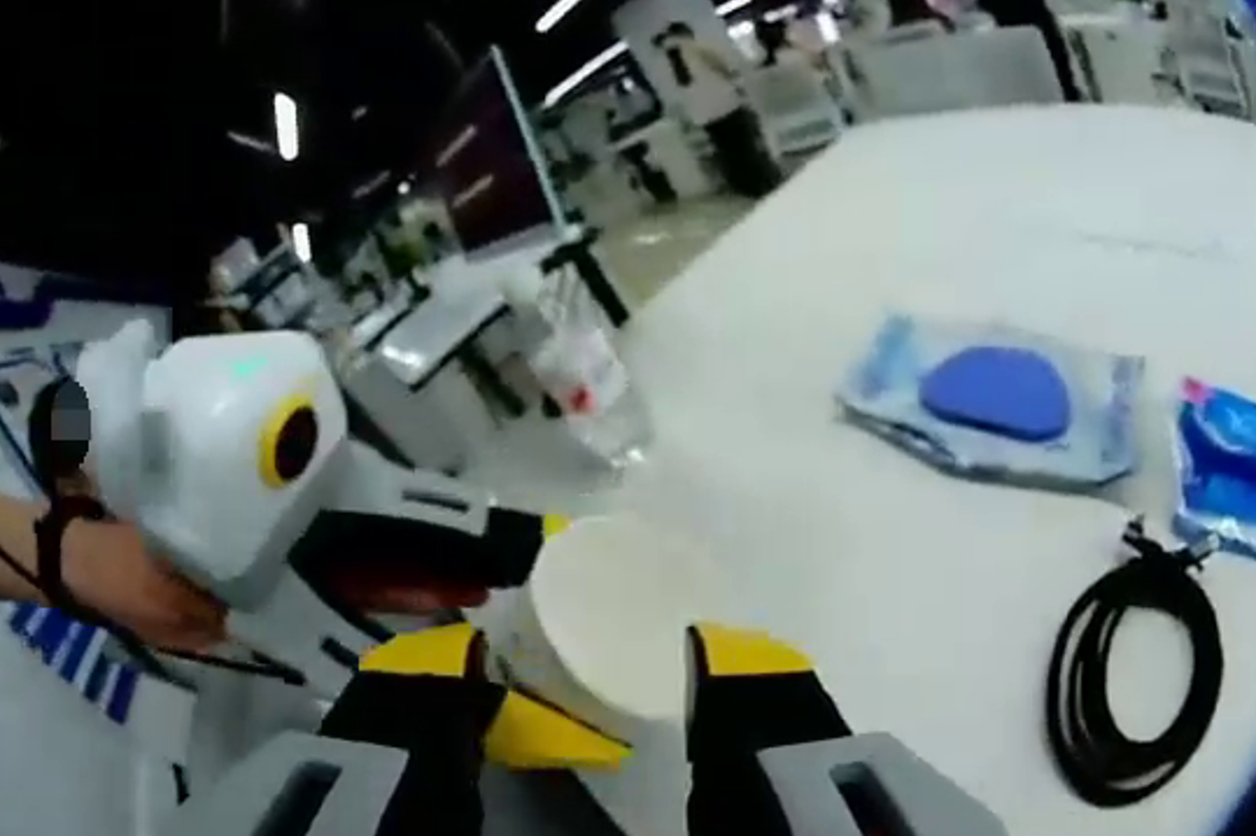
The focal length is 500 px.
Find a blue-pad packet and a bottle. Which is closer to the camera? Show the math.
Blue-pad packet: pixel (900, 373), depth ≈ 28.2 cm
Bottle: pixel (574, 362), depth ≈ 34.7 cm
Comparison: 28.2 < 34.7
Answer: blue-pad packet
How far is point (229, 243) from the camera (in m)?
3.56
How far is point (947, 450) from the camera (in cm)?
22.1
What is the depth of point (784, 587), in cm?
23.6
